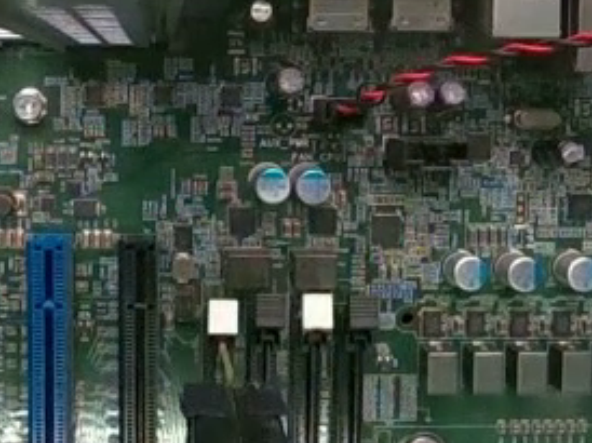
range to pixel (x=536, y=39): 18.0 cm
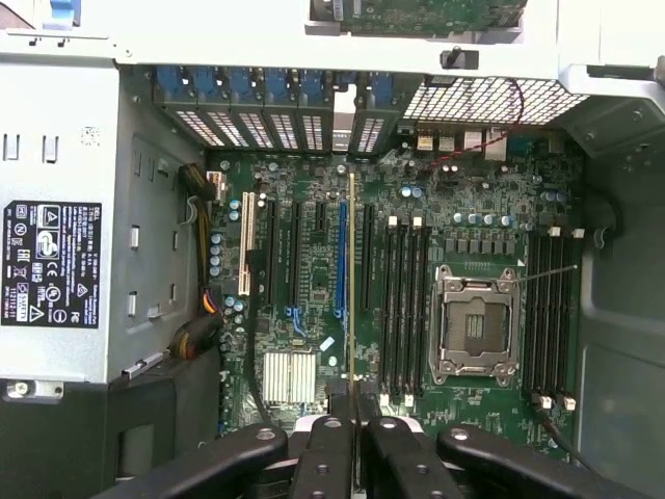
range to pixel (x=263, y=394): 34.3 cm
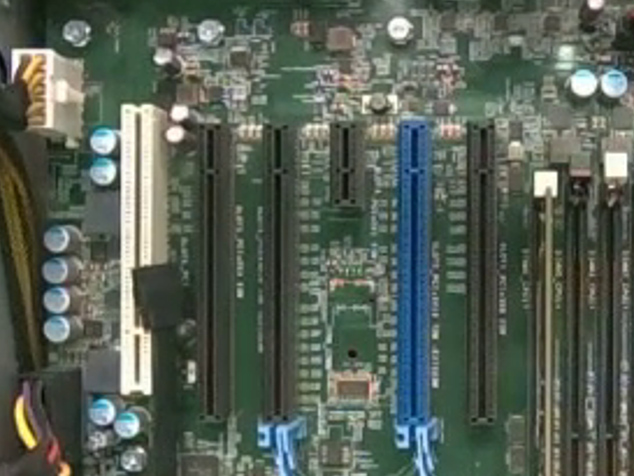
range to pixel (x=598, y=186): 26.7 cm
